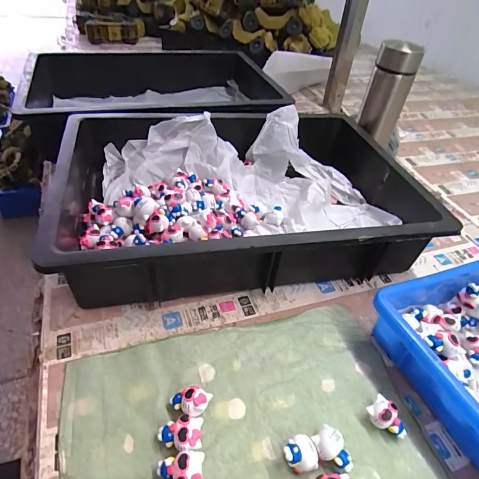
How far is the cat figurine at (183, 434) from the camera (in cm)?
28.8
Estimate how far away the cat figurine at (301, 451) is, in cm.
28.5
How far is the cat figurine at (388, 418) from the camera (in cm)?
31.6
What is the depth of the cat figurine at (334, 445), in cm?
29.1
